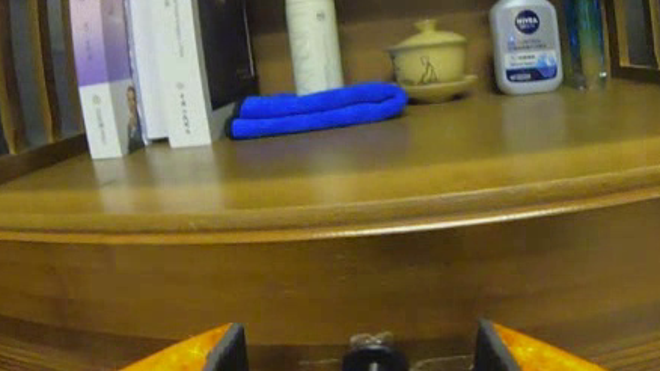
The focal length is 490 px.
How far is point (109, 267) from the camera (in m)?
0.182
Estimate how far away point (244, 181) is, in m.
0.232
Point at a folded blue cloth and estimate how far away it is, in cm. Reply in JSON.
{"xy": [317, 110], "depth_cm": 35.5}
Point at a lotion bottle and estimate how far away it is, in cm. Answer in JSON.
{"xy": [525, 32], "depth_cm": 41.1}
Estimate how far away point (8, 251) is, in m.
0.186
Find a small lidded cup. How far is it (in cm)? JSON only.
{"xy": [430, 58], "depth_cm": 41.5}
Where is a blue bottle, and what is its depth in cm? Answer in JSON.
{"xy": [582, 2], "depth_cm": 40.7}
